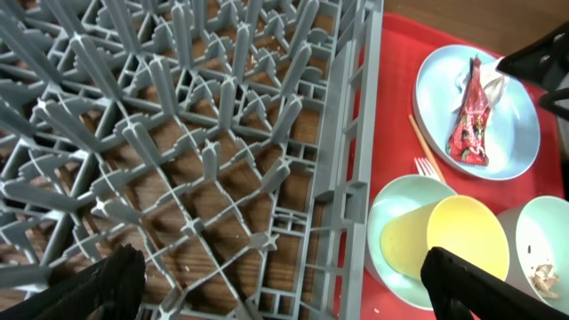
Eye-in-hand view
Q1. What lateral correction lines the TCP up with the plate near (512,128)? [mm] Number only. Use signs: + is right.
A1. +305

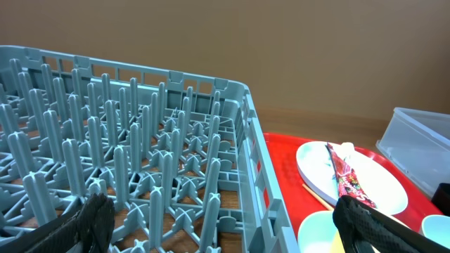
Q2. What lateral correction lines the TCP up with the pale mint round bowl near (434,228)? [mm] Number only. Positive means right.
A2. +281

